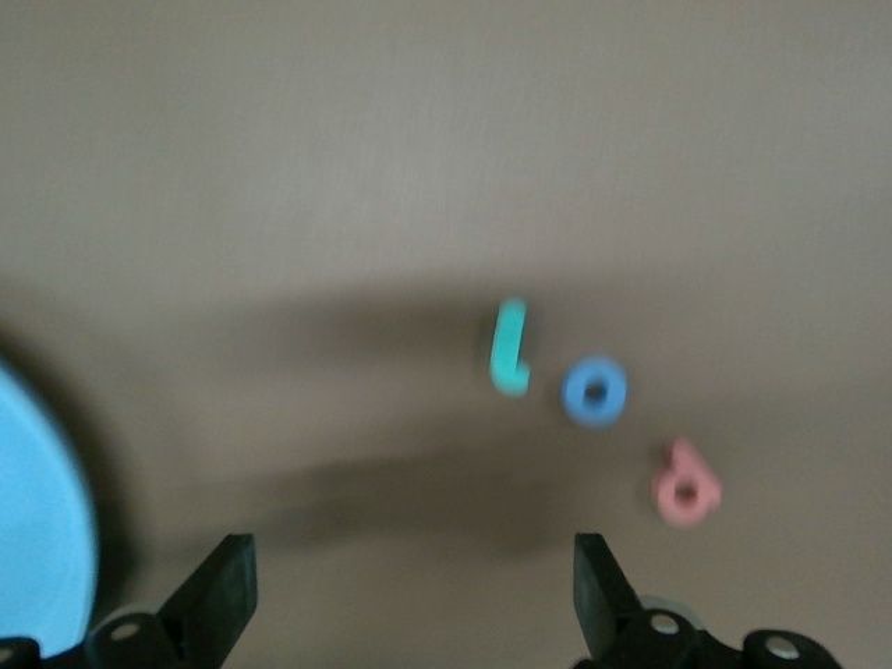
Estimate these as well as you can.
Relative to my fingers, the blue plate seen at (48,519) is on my left.
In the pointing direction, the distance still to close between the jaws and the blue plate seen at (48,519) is 43 millimetres.
